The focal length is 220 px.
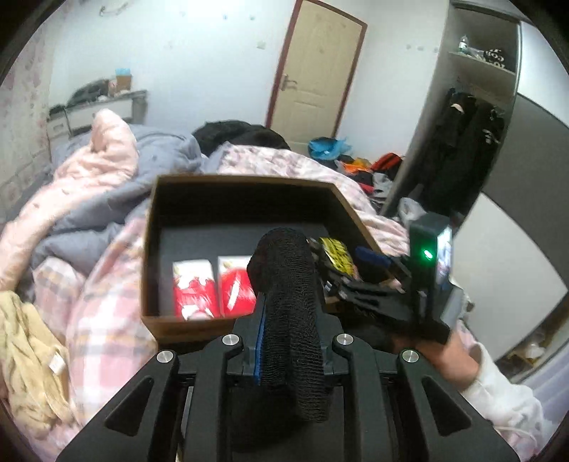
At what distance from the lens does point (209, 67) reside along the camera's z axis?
1.640 meters

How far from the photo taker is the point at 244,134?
1.151 m

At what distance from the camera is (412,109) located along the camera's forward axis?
5.183 feet

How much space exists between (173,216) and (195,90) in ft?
7.217

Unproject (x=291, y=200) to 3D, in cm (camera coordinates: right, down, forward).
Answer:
(0.9, -8.2, 44.1)

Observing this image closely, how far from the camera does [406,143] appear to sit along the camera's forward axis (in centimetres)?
175.2

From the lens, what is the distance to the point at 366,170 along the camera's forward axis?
2.114m

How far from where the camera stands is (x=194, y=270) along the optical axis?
29.4 cm

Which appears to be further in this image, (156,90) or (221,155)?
(156,90)

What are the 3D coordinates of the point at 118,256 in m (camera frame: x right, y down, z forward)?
(-0.305, 0.030, 0.310)

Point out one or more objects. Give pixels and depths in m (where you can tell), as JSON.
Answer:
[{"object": "grey duvet", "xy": [107, 210], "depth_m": 0.332}, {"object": "beige cloth", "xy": [28, 359]}, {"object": "brown box", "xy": [171, 199], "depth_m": 0.345}, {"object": "black knitted sock", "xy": [288, 306], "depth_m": 0.100}, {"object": "wardrobe", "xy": [473, 142]}]

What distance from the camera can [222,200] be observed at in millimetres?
389

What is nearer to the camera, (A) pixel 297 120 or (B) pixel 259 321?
(B) pixel 259 321

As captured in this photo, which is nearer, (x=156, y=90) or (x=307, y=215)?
(x=307, y=215)

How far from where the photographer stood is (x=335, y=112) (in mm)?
2526

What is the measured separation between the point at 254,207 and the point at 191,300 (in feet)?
0.741

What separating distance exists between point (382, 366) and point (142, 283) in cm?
22.0

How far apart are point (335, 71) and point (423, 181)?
1.913 metres
